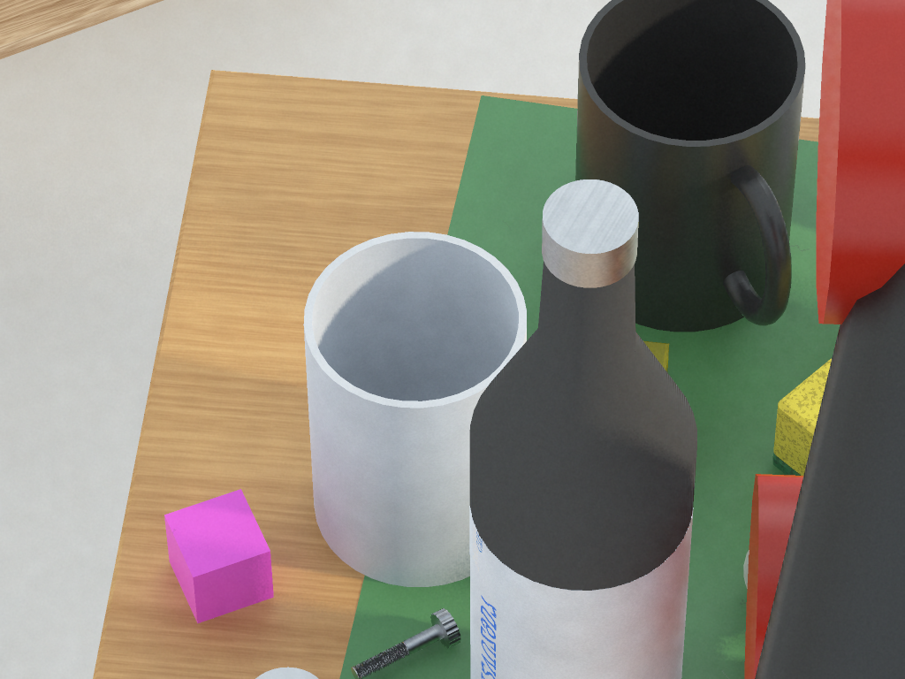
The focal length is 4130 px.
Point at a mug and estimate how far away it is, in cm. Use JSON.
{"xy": [404, 349], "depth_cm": 157.3}
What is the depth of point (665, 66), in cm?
163.5
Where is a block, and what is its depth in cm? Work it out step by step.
Location: (219, 555)
Endpoints: (201, 502), (238, 608)
Size in the image = sqrt((238 - 201)^2 + (608 - 502)^2) = 112 px
Real size: about 4.3 cm
Distance = focal length * real size / size in the image = 4130 * 4.3 / 112 = 158.6 cm
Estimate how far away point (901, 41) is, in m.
0.970
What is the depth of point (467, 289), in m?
1.536
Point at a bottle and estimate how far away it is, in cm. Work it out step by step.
Location: (581, 472)
Endpoints: (470, 429), (696, 429)
Size in the image = 696 - 470 = 226 px
Real size: about 7.5 cm
Distance = focal length * real size / size in the image = 4130 * 7.5 / 226 = 137.1 cm
